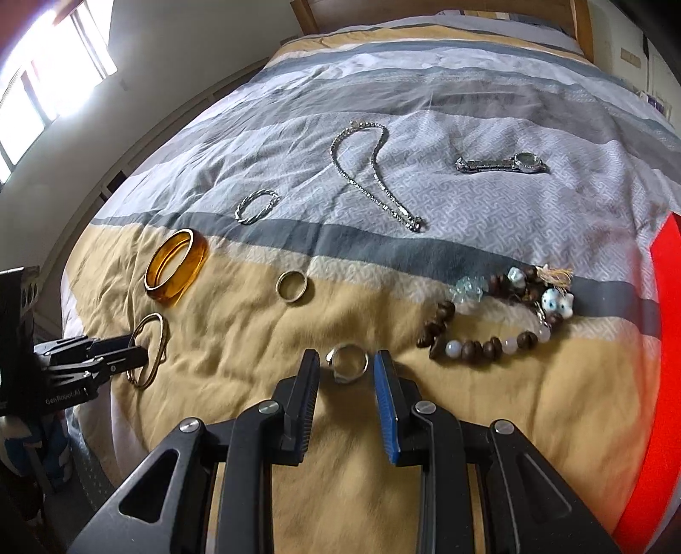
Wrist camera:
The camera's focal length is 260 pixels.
Between the spot at pixel <290, 346> and the spot at pixel <467, 478>, the one that comes first in depth is the spot at pixel <467, 478>.
Between the spot at pixel <449, 145> and the spot at pixel <181, 141>, the one that comes first in depth is the spot at pixel <449, 145>.
Between the spot at pixel <411, 373> and the spot at pixel <187, 281>, the one that comes first in depth is the spot at pixel <411, 373>.
From the lens, the spot at pixel <497, 195> is about 142 millimeters away.
